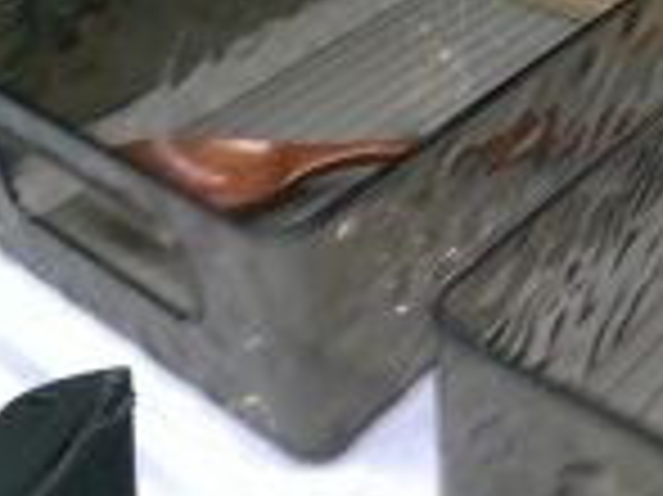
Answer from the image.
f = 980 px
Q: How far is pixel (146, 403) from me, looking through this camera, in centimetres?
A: Approximately 26.9 cm.
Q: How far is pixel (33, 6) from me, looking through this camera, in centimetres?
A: Approximately 31.1 cm.
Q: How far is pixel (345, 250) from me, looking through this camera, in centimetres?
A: Approximately 21.3 cm.
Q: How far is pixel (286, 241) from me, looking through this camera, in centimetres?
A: Approximately 20.1 cm.
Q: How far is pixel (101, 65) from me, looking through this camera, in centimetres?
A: Approximately 33.9 cm.
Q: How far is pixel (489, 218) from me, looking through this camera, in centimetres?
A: Approximately 25.7 cm.
